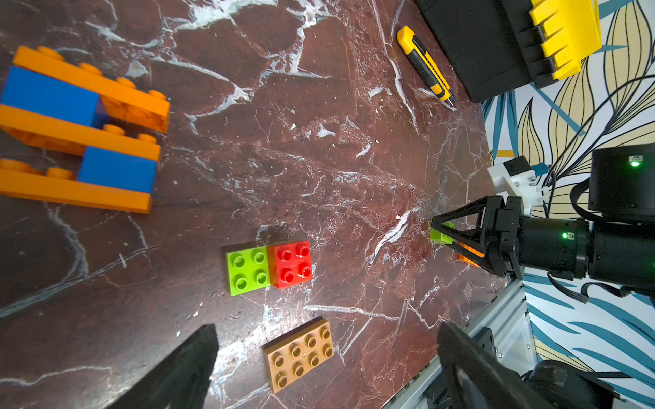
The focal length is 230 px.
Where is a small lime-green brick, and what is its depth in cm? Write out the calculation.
Location: (249, 276)
Edges: (245, 250), (251, 290)
Span in pixels = √((251 - 245)² + (290 - 250)²) = 40 px
Actual span ≈ 3.1 cm
Distance = focal length × actual span / span in pixels = 230 × 3.1 / 40 = 17.8 cm
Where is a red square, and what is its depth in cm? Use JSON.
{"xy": [290, 257], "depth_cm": 18.5}
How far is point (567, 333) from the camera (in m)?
0.503
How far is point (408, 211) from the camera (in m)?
0.331
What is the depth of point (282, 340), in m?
0.206
